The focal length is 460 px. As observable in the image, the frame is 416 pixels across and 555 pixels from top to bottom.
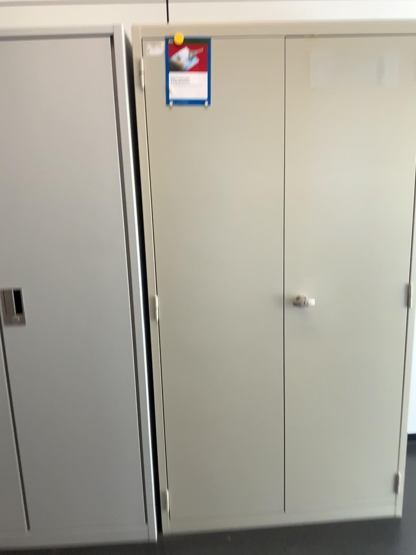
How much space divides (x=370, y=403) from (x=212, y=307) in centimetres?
74

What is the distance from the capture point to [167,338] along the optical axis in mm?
1714

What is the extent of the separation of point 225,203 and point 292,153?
0.95 feet

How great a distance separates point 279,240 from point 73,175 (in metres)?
0.75

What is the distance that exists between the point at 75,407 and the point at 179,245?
0.72 m

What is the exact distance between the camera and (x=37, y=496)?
1788mm

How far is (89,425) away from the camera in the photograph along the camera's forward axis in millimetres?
1737

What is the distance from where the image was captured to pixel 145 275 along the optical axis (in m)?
1.66

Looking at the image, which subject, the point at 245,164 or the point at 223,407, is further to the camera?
the point at 223,407

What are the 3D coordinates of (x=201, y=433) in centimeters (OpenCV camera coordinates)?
(-3, 61, 180)

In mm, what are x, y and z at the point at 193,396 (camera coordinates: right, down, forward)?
(-61, 462, 1768)

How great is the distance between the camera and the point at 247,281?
1.69 m

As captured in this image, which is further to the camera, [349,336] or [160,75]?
[349,336]

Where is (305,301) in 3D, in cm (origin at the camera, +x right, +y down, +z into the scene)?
(35, 9, 169)

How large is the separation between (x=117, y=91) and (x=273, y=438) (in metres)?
1.39

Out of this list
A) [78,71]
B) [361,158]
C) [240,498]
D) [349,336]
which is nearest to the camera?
[78,71]

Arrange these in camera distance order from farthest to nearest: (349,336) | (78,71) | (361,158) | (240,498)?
1. (240,498)
2. (349,336)
3. (361,158)
4. (78,71)

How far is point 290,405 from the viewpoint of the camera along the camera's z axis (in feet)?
5.92

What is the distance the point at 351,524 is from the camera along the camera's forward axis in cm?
190

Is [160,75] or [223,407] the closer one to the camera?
[160,75]

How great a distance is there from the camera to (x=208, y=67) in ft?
4.99

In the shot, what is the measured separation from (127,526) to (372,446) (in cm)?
103

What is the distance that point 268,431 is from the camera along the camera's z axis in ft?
5.98
